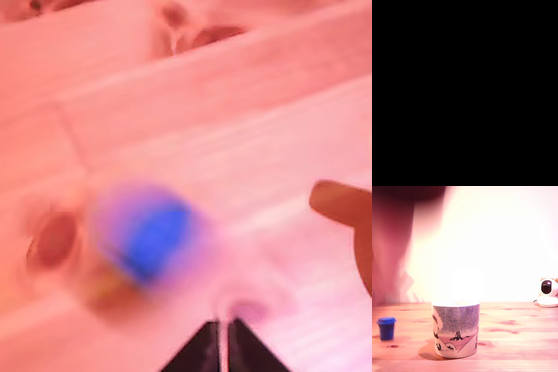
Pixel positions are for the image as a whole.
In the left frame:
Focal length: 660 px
### So how far away from us is the surface at (x=90, y=231) in this picture?
Options: 5.1 in | 11.1 in
11.1 in

### Compute the depth of the surface at (x=87, y=282) in camera coordinates.
Options: 10.6 in | 6.4 in
10.6 in

### Estimate how far from the lens the surface at (x=228, y=241) is.
Options: 11.1 in | 6.8 in
11.1 in

### Which one is more distant from the lens: the surface at (x=68, y=292) or the surface at (x=125, y=25)?
Options: the surface at (x=68, y=292) | the surface at (x=125, y=25)
the surface at (x=125, y=25)

### Need depth of the surface at (x=8, y=77) from the camera.
Options: 22.0 in | 12.4 in
12.4 in

### Range to the surface at (x=66, y=5)?
Options: 2.8 in | 6.1 in | 13.3 in
13.3 in

### How far is the surface at (x=90, y=231) located from the surface at (x=87, y=282)?
Options: 0.5 in | 0.3 in | 1.6 in | 0.9 in
0.9 in

### Could you work out the distance between the surface at (x=8, y=77) and the surface at (x=125, y=25)?
Options: 2.5 in | 1.4 in
2.5 in

